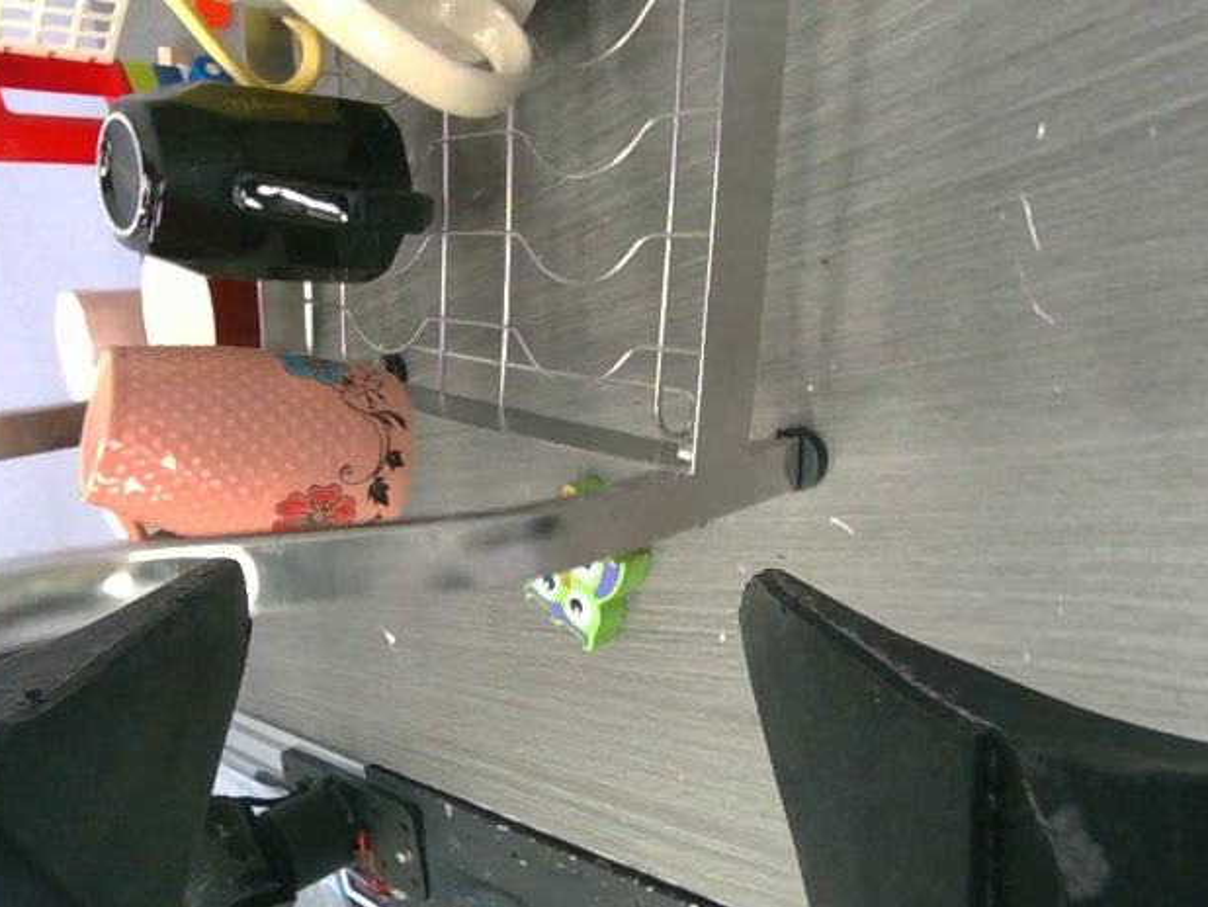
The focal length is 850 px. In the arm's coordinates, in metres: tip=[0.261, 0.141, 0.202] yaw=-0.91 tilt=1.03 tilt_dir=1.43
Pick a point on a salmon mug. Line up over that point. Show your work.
Salmon mug: at (247, 440)
Spot straight below the gripper: (948, 455)
Error right in the image ≈ -0.164 m
Error up in the image ≈ 0.003 m
Image right, in the arm's axes = (cos(yaw), sin(yaw)) = (cos(-0.91), sin(-0.91)) = (0.614, -0.790)
Image up, in the arm's axes = (-sin(yaw), cos(yaw)) = (0.790, 0.614)
Move = error right × image right + error up × image up = -0.164 × (0.614, -0.790) + 0.003 × (0.790, 0.614) = (-0.098, 0.131) m
Goal = tip + move = (0.261, 0.141) + (-0.098, 0.131) = (0.163, 0.272) m
Distance to move = √((-0.098)² + 0.131²) = 0.164 m
Already lined up (within 0.02 m)? 0.164 ≥ 0.02, so no
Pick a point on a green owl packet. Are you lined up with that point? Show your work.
Green owl packet: at (585, 591)
Spot straight below the gripper: (948, 455)
Error right in the image ≈ -0.145 m
Error up in the image ≈ -0.080 m
Image right, in the arm's axes = (cos(yaw), sin(yaw)) = (cos(-0.91), sin(-0.91)) = (0.614, -0.790)
Image up, in the arm's axes = (-sin(yaw), cos(yaw)) = (0.790, 0.614)
Move = error right × image right + error up × image up = -0.145 × (0.614, -0.790) + (-0.080) × (0.790, 0.614) = (-0.152, 0.065) m
Goal = tip + move = (0.261, 0.141) + (-0.152, 0.065) = (0.109, 0.206) m
Distance to move = √((-0.152)² + 0.065²) = 0.165 m
Lined up (within 0.02 m)? 0.165 ≥ 0.02, so no
